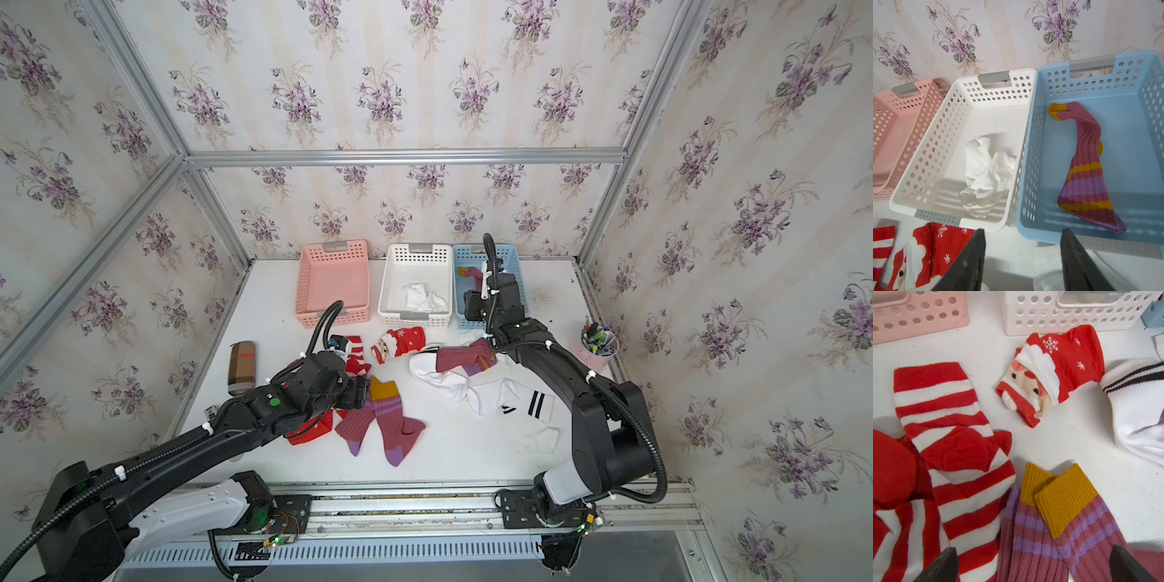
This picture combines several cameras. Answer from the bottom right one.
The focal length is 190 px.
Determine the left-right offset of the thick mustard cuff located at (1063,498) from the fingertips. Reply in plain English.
The TCP must translate sideways to align with the thick mustard cuff located at (1063,498), by 1.2 inches to the right.
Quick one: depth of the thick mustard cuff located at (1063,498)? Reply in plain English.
From where the picture was taken, the thick mustard cuff located at (1063,498) is about 7.9 inches away.
